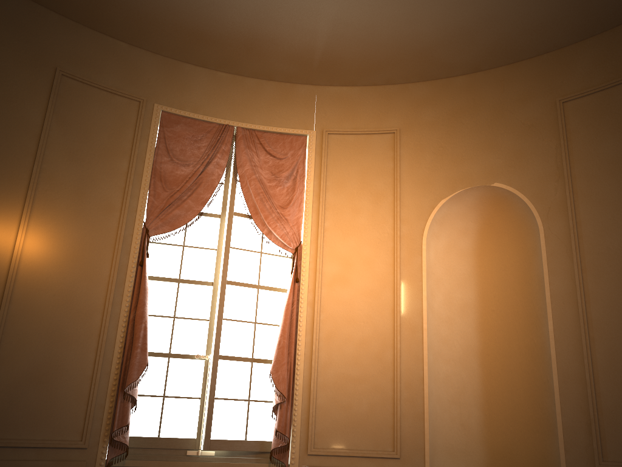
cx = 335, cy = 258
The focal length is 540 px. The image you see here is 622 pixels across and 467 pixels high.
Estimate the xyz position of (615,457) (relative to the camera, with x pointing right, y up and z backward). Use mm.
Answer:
(1814, -1290, -3492)

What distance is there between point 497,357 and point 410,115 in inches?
89.4

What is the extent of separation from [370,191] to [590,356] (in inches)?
85.9

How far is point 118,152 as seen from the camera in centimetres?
437

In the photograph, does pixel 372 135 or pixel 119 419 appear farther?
pixel 372 135

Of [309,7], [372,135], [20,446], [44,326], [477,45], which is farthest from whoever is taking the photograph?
[372,135]

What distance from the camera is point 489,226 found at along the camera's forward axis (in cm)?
476

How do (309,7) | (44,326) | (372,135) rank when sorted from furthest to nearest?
(372,135) → (309,7) → (44,326)

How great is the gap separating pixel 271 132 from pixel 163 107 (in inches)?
37.5

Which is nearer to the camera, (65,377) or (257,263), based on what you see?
(65,377)

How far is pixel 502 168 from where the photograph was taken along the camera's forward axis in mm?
4479

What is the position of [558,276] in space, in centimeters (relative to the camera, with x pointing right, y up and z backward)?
(166, -14, -401)

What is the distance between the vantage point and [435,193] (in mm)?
4626

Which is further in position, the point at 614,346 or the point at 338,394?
the point at 338,394

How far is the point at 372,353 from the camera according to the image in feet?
14.1

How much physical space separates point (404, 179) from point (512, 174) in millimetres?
904

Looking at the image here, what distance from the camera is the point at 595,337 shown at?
3.76m

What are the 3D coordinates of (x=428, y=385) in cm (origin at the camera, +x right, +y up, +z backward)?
(72, -98, -416)

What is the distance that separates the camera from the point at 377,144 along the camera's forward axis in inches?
193

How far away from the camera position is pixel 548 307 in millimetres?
3978

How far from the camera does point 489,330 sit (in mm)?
4564

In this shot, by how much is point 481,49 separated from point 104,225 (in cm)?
341

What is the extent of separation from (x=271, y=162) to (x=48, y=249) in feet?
6.34
